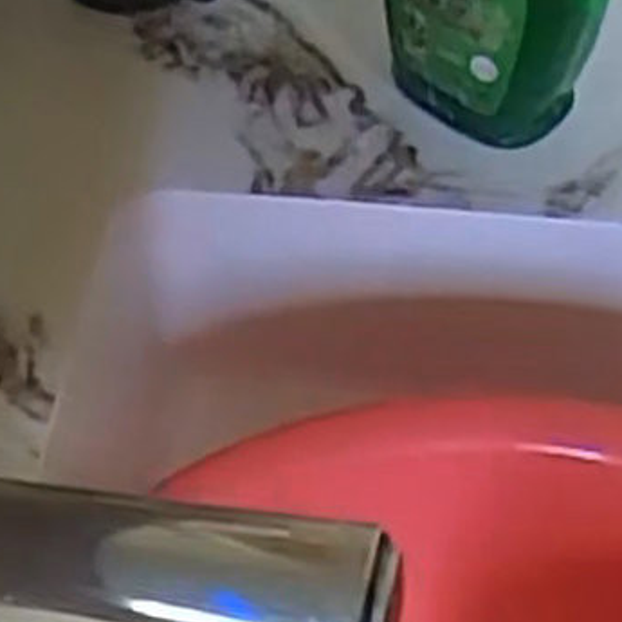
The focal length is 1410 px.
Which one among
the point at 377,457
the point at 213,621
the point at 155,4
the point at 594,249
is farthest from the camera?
the point at 155,4

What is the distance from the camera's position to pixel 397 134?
1.920 ft

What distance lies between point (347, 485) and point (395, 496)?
0.058ft

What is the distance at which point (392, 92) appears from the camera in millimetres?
596

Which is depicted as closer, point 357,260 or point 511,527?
point 511,527

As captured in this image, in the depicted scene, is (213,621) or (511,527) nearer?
(213,621)

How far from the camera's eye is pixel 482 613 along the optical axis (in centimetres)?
51.8

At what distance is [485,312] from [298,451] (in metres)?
0.132

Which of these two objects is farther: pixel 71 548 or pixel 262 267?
pixel 262 267

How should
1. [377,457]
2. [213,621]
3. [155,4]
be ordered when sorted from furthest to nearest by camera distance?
[155,4] > [377,457] > [213,621]

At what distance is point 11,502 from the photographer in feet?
0.818

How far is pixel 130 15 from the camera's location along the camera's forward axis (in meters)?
0.636

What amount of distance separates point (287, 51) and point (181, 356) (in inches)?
5.63

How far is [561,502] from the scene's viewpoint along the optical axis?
494mm

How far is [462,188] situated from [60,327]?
0.178 m

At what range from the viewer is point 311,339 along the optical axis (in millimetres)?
603

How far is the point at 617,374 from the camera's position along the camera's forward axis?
0.595 meters

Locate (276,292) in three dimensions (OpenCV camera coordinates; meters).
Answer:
(-0.014, -0.008, 0.590)

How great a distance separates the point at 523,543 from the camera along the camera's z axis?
1.652 feet

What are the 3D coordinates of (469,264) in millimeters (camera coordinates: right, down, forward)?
(64, -19, 577)

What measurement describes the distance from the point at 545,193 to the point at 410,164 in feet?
0.182

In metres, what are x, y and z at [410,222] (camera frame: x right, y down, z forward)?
(0.040, -0.036, 0.567)

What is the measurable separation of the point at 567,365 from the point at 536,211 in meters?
0.074
